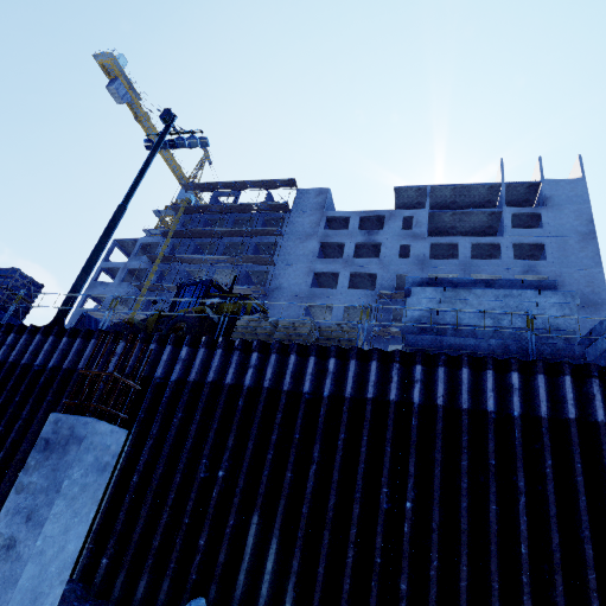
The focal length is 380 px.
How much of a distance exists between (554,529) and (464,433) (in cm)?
212

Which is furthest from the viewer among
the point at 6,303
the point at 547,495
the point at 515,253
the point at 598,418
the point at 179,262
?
the point at 179,262

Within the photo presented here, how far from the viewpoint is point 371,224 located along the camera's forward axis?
45553 millimetres

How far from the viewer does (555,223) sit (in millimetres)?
36734

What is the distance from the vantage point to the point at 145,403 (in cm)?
963

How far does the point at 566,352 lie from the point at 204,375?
8717 millimetres

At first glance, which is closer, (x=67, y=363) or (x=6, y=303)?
(x=67, y=363)

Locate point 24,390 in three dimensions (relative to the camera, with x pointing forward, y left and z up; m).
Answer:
(10.90, 7.57, -2.44)

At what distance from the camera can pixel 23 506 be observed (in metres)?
4.08

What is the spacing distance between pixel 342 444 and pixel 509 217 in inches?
1532

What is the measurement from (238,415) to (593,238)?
40170 mm

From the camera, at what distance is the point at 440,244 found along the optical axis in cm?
4010

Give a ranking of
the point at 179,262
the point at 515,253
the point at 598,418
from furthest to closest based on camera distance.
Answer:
the point at 179,262 > the point at 515,253 > the point at 598,418

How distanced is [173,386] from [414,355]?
5.99m

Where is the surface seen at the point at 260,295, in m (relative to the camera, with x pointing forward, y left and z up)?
(41.14, 4.42, 0.65)

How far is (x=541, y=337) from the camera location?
8.58 metres

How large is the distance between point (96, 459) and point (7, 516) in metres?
0.90

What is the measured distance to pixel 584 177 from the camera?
3901 centimetres

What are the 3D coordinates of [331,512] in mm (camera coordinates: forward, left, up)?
(7163, -567, -4122)

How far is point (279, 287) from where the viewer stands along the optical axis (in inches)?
1630

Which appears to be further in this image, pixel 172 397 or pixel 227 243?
pixel 227 243

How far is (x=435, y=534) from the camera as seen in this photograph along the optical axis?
6.50 m
